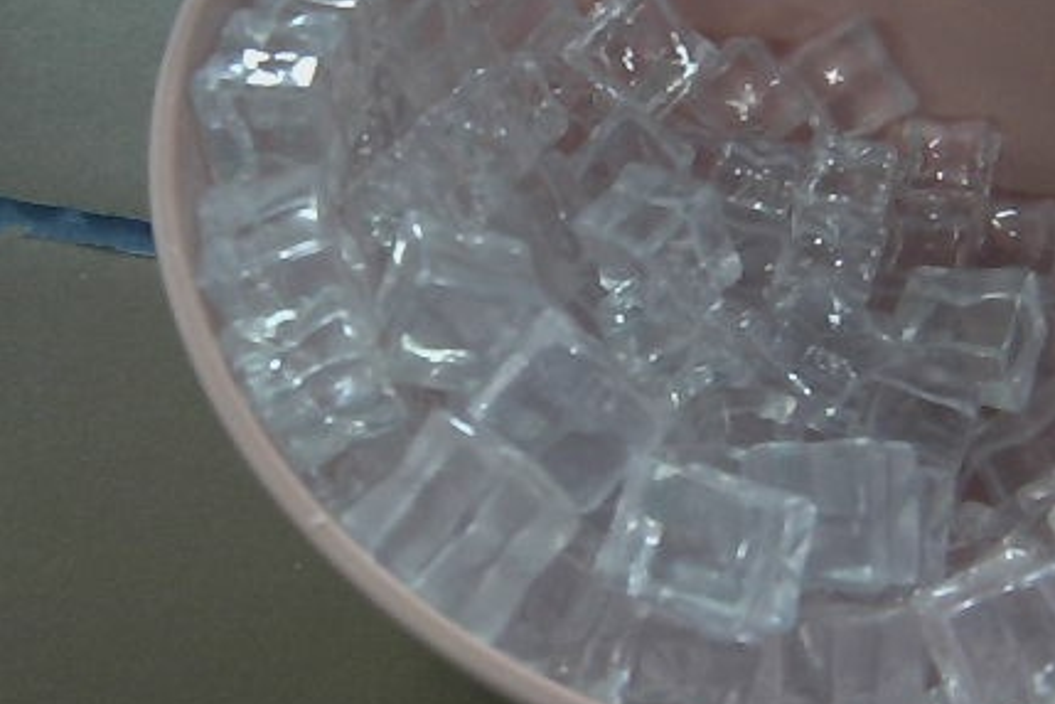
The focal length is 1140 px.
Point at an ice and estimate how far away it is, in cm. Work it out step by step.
Position in the image: (709, 545)
Opposite edges: (616, 518), (800, 580)
Size in pixels = √((800 − 616)² + (580 − 518)²) = 194 px
Real size ≈ 2.9 cm
Distance = focal length × real size ÷ size in pixels = 1140 × 2.9 ÷ 194 = 17.0 cm
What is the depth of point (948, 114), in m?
0.257
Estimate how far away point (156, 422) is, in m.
0.252
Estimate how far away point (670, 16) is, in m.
0.244
